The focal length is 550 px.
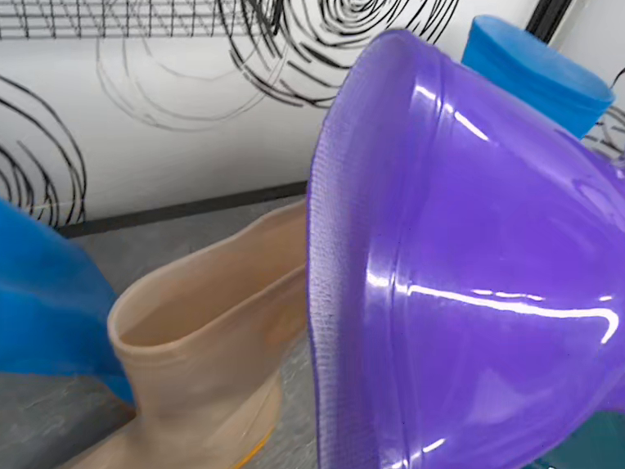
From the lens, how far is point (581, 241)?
7.76 inches

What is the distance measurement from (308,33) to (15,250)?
388 millimetres

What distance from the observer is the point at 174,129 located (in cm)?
65.7

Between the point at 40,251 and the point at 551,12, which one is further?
the point at 551,12

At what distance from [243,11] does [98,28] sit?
14.1 cm

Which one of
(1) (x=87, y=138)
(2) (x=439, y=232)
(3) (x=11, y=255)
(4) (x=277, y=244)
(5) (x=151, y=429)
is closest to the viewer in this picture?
(2) (x=439, y=232)

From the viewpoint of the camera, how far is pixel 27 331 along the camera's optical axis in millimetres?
317

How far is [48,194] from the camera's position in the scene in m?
0.638

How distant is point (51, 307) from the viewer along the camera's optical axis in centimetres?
34.2

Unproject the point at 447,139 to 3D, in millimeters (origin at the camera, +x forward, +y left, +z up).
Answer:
(174, -43, 28)

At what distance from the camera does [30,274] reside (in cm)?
41.3

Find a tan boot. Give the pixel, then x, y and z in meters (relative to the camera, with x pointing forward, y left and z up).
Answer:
[179,394], at (0.309, 0.073, -0.085)

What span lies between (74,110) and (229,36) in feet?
0.568

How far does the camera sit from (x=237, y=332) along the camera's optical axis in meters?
0.303

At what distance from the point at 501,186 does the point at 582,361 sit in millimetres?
74

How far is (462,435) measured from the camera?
18.0cm

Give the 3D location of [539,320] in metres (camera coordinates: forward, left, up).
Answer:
(0.188, -0.082, -0.029)

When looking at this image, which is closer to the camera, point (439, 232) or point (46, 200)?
point (439, 232)
